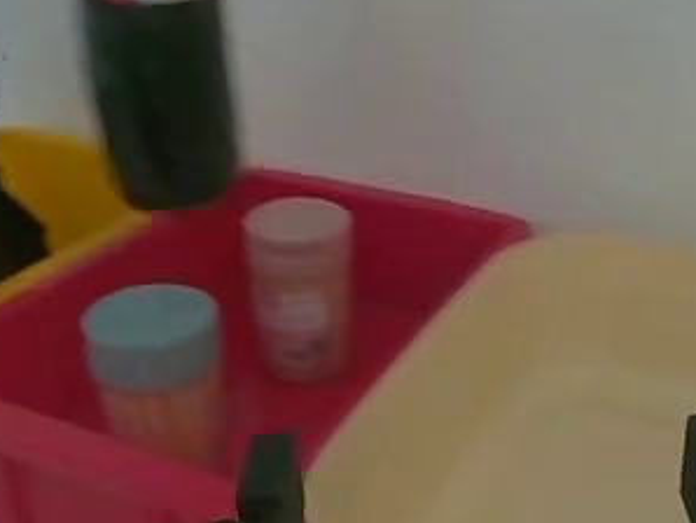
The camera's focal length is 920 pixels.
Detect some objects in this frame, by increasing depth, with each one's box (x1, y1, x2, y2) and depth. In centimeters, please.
1. pink plastic jar: [82, 285, 224, 465], 33.6 cm
2. pink plastic jar: [245, 198, 353, 383], 42.0 cm

